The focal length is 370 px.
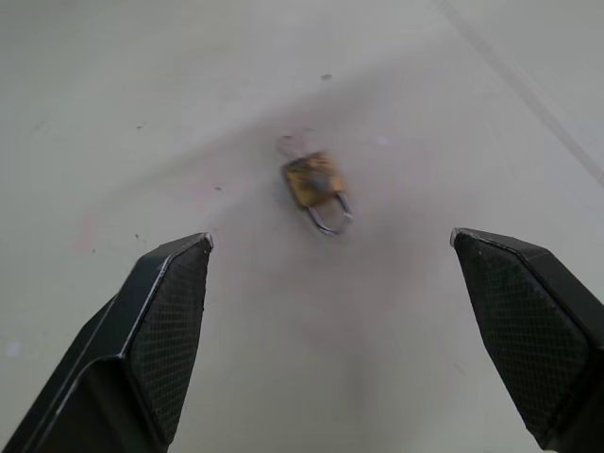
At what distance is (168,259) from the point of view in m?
0.074

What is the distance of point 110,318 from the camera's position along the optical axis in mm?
62

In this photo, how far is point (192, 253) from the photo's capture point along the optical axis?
86mm

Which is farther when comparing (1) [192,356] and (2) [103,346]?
(1) [192,356]

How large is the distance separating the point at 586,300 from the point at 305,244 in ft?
0.375

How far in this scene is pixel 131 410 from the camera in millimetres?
61

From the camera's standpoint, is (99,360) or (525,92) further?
(525,92)

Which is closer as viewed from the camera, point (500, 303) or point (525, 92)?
point (500, 303)

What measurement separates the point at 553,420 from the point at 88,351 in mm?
79

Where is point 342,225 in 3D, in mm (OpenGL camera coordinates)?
(21, 0, -173)

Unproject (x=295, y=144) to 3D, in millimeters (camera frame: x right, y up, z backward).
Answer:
(-1, 42, -193)

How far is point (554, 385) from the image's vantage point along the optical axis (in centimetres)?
6.3

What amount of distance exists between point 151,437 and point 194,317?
0.027 m

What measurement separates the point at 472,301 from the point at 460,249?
15 mm

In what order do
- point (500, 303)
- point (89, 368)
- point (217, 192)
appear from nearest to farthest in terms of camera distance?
1. point (89, 368)
2. point (500, 303)
3. point (217, 192)

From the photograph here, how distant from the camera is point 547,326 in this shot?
6.5 cm

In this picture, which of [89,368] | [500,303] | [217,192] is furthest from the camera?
[217,192]

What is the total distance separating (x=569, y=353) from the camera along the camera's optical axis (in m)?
0.060

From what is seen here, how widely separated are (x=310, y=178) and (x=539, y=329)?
0.126 m

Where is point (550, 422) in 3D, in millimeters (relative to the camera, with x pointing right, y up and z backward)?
(45, -35, -65)

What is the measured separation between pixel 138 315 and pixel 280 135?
0.148 m

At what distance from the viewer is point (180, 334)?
0.076 meters

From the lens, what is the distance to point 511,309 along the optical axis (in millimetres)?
75
